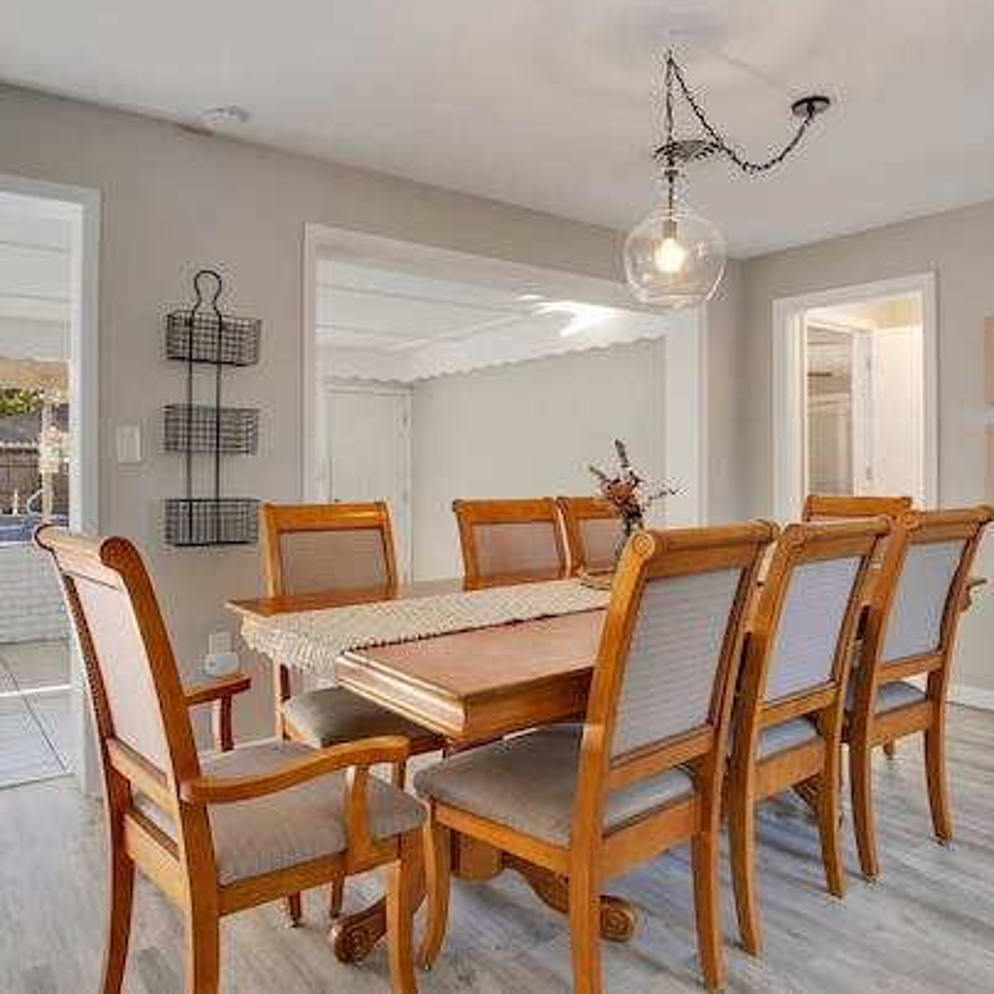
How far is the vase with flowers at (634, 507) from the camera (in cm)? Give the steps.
Edge pixels: (677, 490), (614, 561)
Physical span ≈ 28.7 cm
Apparent span = sqrt((677 - 614)^2 + (561 - 490)^2) = 95 px
Focal length ≈ 810 px
Distance = focal length * physical span / apparent span = 810 * 28.7 / 95 = 244.7 cm
